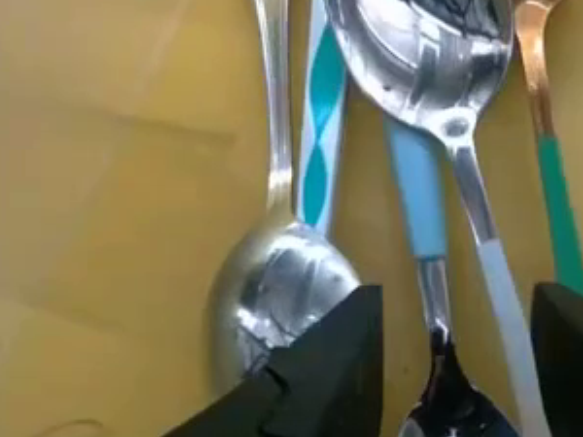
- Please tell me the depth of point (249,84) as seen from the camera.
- 18.2 cm
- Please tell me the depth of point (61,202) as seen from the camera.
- 18.4 cm
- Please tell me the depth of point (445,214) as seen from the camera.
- 15.0 cm
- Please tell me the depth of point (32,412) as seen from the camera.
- 16.5 cm
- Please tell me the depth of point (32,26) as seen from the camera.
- 21.1 cm
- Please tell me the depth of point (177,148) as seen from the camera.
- 18.1 cm
